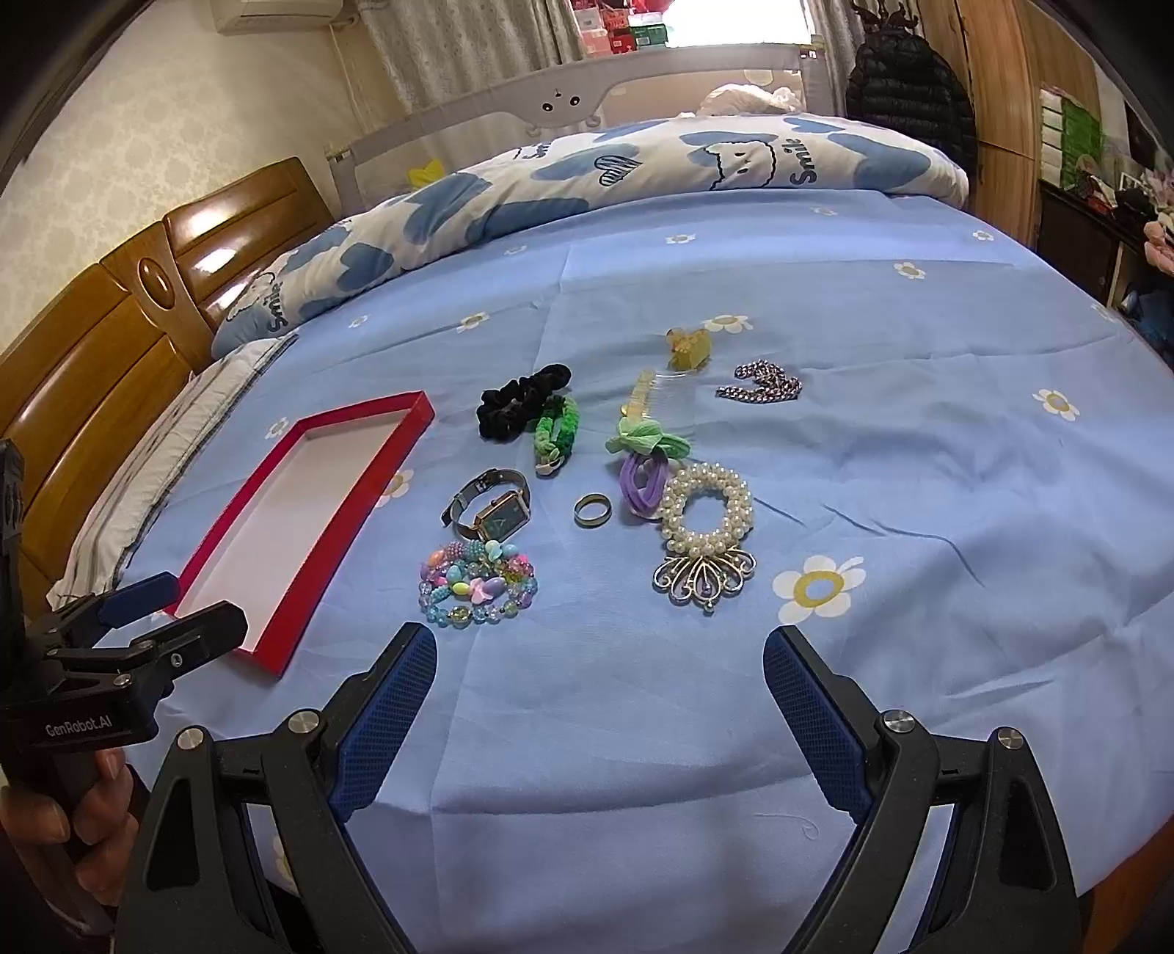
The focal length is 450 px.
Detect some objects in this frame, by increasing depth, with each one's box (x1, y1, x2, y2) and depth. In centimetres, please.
1. pearl bracelet: [653, 463, 756, 613]; 22.8 cm
2. beaded chain bracelet: [419, 541, 538, 629]; 25.2 cm
3. purple hair tie: [619, 451, 668, 520]; 25.9 cm
4. green hair scrunchie: [605, 418, 691, 459]; 27.0 cm
5. wristwatch: [442, 469, 531, 542]; 28.0 cm
6. beaded chain bracelet: [715, 359, 803, 404]; 33.1 cm
7. beaded chain bracelet: [534, 396, 579, 476]; 34.5 cm
8. black hair scrunchie: [477, 364, 572, 441]; 35.5 cm

